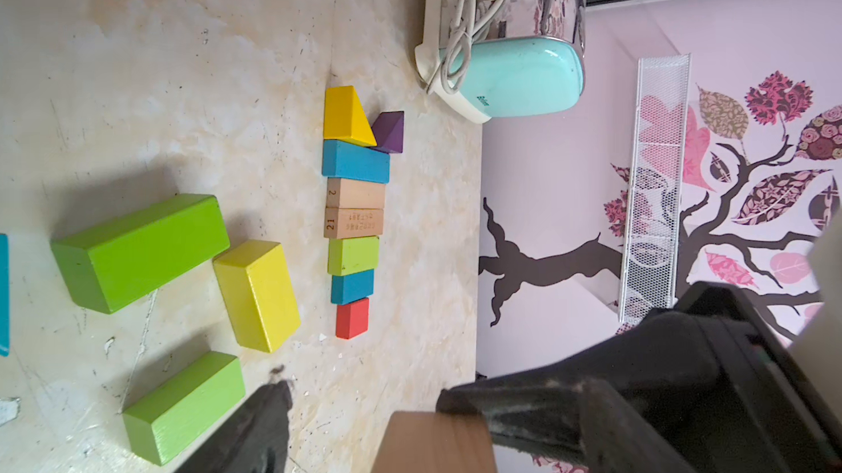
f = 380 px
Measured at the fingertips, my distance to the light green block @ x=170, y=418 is 7 inches.
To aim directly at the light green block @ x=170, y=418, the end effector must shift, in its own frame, down.
